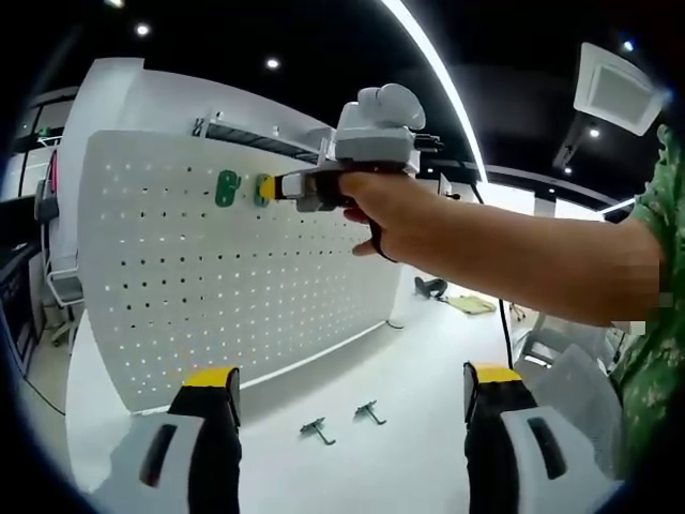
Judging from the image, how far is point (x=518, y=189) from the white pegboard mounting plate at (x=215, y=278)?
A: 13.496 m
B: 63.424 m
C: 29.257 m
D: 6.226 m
D: 6.226 m
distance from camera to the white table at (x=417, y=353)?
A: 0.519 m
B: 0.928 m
A: 0.519 m
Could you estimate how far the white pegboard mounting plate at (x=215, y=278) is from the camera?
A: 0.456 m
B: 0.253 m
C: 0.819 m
B: 0.253 m
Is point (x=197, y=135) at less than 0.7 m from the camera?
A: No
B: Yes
A: No
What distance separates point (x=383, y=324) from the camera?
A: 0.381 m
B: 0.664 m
B: 0.664 m
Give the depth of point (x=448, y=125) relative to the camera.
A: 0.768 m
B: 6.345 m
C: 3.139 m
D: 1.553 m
C: 3.139 m
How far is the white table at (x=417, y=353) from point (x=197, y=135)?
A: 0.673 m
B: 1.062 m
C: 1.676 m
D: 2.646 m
D: 2.646 m
